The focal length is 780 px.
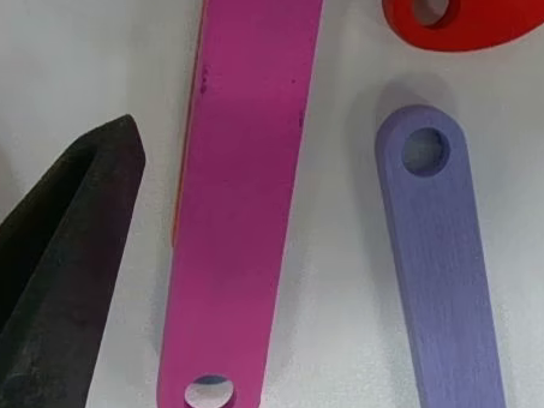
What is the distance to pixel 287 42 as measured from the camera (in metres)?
0.139

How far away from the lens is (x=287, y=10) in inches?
5.42

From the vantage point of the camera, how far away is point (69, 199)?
10.4 cm

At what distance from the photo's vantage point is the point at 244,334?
0.152m

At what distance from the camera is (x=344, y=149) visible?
155 millimetres

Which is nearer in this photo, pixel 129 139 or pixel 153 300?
pixel 129 139

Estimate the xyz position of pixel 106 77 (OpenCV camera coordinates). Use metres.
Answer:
(-0.029, -0.023, 0.144)

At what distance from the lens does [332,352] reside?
0.546 ft

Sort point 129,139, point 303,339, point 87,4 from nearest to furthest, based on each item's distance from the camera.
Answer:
point 129,139
point 87,4
point 303,339

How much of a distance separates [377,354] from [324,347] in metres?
0.012

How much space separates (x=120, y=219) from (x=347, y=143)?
0.179 ft

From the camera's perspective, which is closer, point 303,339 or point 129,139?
point 129,139

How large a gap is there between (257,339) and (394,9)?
6.8 centimetres

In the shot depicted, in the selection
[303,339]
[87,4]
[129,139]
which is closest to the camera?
[129,139]

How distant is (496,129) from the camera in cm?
15.9

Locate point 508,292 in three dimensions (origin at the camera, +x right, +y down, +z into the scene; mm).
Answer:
(54, 20, 170)

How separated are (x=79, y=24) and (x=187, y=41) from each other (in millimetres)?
19

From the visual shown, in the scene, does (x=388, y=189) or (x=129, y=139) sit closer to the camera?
(x=129, y=139)

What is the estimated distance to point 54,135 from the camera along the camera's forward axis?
0.477 feet

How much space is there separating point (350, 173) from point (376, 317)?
0.108 feet

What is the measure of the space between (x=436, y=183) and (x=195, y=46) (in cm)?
5.4

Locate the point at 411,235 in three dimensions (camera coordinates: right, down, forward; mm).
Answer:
(29, 6, 155)

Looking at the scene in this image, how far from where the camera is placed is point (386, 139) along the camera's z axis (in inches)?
5.94
